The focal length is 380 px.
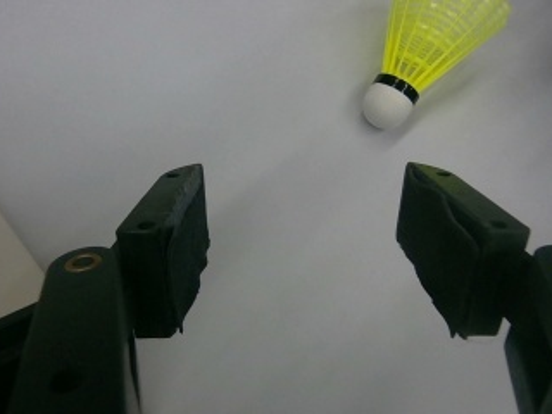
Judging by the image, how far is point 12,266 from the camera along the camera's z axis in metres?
0.18

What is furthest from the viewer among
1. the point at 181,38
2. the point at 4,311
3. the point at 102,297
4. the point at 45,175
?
the point at 181,38

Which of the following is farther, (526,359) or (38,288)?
(38,288)

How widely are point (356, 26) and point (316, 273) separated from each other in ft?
0.51

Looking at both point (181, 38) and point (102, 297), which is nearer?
point (102, 297)

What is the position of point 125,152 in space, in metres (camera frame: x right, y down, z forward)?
(-0.082, -0.030, 0.204)

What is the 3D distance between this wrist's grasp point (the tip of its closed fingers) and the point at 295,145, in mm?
111

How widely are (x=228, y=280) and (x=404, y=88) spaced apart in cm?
13.7

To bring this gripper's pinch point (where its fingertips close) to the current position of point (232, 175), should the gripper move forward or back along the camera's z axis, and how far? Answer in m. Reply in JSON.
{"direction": "forward", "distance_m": 0.100}

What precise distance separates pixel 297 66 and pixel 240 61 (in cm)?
3.4

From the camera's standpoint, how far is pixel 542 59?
242 millimetres

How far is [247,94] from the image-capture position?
217mm

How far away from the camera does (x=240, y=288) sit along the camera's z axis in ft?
0.64

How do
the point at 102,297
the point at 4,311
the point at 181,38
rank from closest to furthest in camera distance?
1. the point at 102,297
2. the point at 4,311
3. the point at 181,38

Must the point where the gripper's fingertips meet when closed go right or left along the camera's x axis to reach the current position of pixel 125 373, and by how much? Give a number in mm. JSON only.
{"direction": "left", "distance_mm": 26}

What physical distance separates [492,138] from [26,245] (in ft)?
0.88

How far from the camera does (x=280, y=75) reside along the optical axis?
222 mm

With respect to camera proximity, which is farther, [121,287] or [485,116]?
[485,116]

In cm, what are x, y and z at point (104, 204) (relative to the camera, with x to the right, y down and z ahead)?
(-9.1, -0.1, 19.8)

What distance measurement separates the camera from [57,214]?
0.637ft

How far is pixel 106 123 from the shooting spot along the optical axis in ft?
0.68

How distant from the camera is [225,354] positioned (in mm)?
189

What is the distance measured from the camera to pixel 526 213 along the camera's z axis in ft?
0.72

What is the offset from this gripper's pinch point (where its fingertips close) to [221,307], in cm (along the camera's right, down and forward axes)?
(-3.3, 5.7, 8.6)

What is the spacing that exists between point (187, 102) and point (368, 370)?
17.6 centimetres

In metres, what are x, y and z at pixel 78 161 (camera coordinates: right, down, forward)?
(-0.106, -0.025, 0.201)

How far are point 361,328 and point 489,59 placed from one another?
188 millimetres
